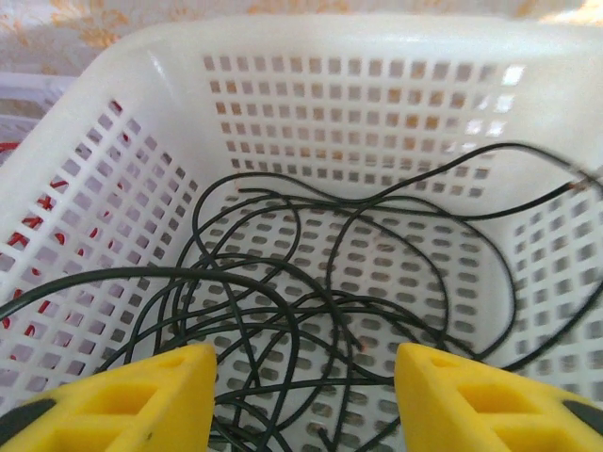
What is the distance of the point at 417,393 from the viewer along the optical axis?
0.08 meters

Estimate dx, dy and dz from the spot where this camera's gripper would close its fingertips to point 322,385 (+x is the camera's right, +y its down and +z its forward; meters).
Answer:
(0.008, 0.045, 0.086)

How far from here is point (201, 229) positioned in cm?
23.7

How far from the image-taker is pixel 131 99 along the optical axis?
0.20m

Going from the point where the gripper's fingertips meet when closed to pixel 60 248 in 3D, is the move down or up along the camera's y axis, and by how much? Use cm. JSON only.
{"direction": "up", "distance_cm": 2.3}

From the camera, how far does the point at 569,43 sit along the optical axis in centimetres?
15.0

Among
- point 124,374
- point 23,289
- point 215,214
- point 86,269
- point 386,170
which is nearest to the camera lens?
point 124,374

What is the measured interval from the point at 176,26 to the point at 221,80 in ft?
0.12

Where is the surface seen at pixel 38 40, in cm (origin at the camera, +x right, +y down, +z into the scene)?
(-19.5, -13.3, 26.6)

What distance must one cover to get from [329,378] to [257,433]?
0.141 ft

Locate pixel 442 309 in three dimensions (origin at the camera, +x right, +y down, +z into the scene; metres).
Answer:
(0.072, 0.046, 0.194)

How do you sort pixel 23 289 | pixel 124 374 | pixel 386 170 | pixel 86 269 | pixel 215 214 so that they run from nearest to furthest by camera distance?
pixel 124 374, pixel 23 289, pixel 86 269, pixel 386 170, pixel 215 214

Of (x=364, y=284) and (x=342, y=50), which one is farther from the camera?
(x=364, y=284)

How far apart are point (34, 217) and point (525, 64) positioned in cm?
23.0

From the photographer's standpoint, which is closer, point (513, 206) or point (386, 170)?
point (513, 206)

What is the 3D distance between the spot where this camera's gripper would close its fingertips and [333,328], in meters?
0.10

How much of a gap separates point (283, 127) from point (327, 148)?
30 millimetres

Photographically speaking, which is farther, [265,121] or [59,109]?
[265,121]

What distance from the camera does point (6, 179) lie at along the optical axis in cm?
15.9

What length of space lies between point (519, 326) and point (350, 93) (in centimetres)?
14.3

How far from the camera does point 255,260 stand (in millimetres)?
218

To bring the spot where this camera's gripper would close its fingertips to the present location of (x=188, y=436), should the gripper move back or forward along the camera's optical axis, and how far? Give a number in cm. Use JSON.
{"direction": "back", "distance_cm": 2.0}

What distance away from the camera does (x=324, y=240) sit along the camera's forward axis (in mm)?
227

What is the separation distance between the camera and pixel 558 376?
0.14 metres

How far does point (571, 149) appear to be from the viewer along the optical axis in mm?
159

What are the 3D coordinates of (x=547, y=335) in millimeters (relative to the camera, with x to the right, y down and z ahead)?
(100, 46, 150)

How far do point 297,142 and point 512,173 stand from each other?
0.12 m
